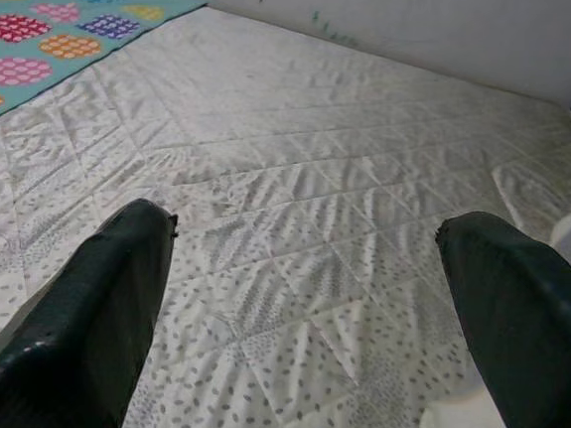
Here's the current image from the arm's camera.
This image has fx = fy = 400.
From the viewpoint of this shot, is the point at column 382, row 288 under 130 centimetres away? Write 1 for yes and 0 for no.
1
Is the point at column 321, row 152 or the point at column 207, row 72 the nearer one?
point at column 321, row 152
depth check: the point at column 547, row 202 vs the point at column 400, row 112, which is farther
point at column 400, row 112
distance camera the point at column 443, row 84
Report lengths in cm. Digits only.
119.0
